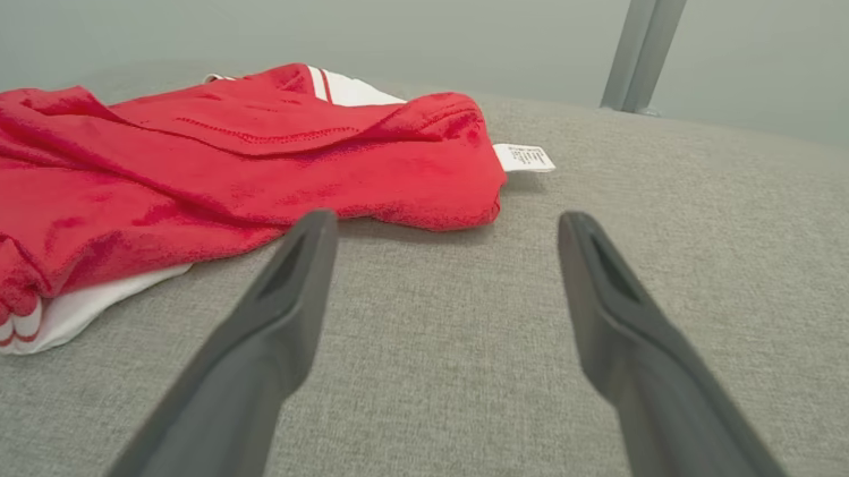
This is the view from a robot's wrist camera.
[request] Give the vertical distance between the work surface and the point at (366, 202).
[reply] 0.8 in.
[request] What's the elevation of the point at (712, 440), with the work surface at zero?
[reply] 5.1 in.
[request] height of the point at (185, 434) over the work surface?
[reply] 5.0 in.
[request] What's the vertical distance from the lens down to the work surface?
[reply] 7.4 in.
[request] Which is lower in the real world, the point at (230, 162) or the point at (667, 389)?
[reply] The point at (230, 162).
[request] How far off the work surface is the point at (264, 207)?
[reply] 0.6 in.
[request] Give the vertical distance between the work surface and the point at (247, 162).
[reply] 0.8 in.
